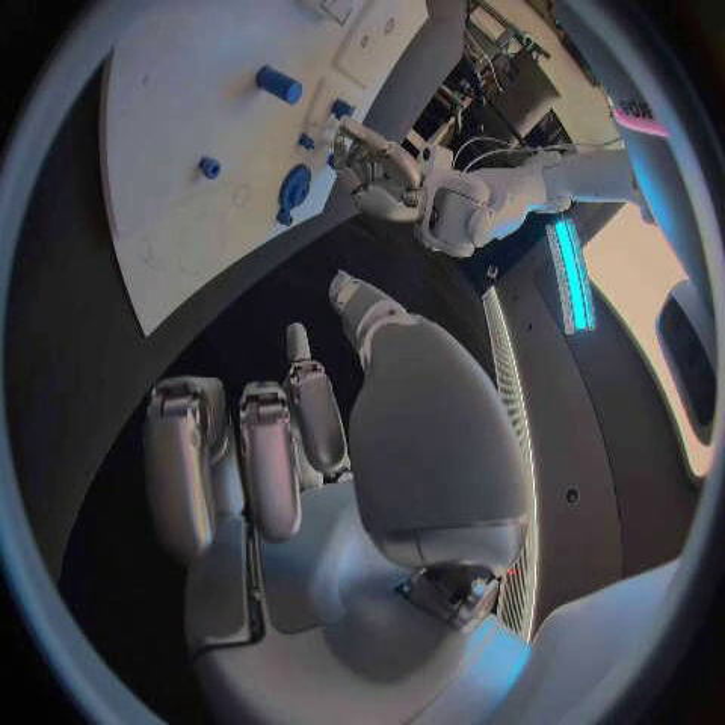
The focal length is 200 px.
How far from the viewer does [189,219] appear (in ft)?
0.441

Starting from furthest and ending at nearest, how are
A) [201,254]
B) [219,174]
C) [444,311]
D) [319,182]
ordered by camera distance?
[444,311]
[319,182]
[201,254]
[219,174]

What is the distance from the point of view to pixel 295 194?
25.0 centimetres

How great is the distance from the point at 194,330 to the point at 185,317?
0.037 metres

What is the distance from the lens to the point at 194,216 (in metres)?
0.137

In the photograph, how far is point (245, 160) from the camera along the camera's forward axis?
0.150 meters

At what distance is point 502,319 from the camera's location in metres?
1.999

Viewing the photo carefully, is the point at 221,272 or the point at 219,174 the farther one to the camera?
the point at 221,272

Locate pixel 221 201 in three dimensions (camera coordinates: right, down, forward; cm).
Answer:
(-13.8, -13.3, 15.8)

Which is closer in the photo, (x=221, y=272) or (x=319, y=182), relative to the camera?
(x=221, y=272)

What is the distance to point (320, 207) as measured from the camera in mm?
398

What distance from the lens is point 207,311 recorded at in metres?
0.261

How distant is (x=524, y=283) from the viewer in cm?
189.9

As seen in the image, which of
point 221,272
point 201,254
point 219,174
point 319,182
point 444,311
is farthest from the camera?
point 444,311

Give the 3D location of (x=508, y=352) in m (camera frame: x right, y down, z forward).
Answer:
(1.522, -0.081, 1.712)

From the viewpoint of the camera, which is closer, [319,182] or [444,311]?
[319,182]

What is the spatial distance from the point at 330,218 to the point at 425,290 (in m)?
1.225

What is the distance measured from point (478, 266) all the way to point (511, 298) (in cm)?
63.5

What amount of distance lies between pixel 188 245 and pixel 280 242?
22.1 cm

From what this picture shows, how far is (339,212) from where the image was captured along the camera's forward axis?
52.8 centimetres

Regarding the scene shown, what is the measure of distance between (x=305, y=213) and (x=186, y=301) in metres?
0.259

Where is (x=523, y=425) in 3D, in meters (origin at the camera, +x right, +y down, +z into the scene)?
(1.272, 0.380, 1.220)

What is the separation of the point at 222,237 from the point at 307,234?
280 millimetres
